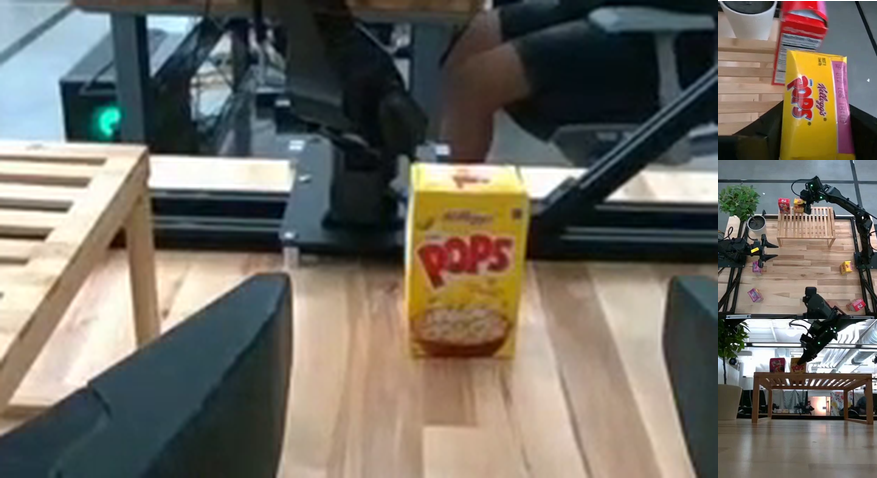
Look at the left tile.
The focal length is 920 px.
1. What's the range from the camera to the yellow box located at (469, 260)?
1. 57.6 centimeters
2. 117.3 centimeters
1. 57.6 centimeters
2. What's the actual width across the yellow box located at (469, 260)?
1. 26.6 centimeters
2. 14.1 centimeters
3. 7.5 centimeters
3. 7.5 centimeters
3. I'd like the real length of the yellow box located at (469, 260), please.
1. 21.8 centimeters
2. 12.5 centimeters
2. 12.5 centimeters
